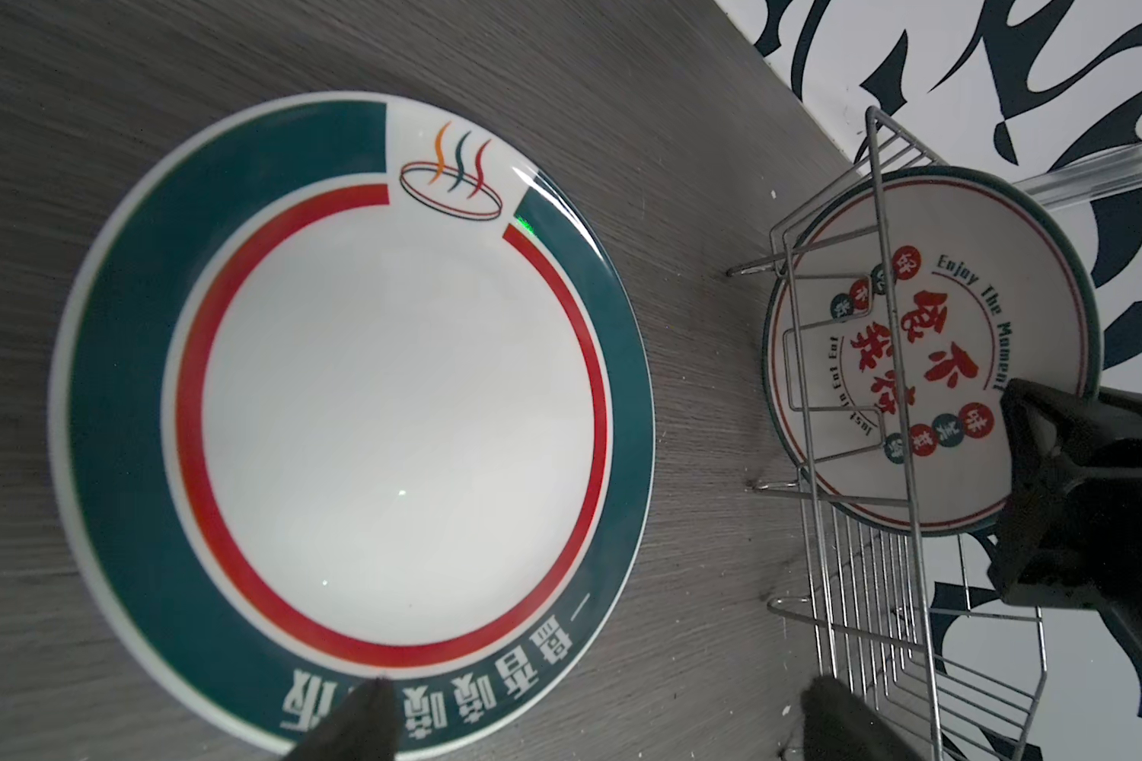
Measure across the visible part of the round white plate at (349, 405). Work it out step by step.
Actual size ≈ 20.4 cm
Edge pixels: (50, 406), (652, 441)
Apparent size = √((652 - 50)² + (441 - 406)²) = 603 px
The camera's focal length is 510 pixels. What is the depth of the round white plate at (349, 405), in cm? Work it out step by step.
Depth = focal length × actual size / apparent size = 510 × 20.4 / 603 = 17.3 cm
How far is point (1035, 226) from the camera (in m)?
0.243
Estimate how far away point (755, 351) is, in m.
0.395
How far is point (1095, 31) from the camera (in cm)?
45.0
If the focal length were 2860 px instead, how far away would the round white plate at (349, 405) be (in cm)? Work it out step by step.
Depth = focal length × actual size / apparent size = 2860 × 20.4 / 603 = 96.8 cm
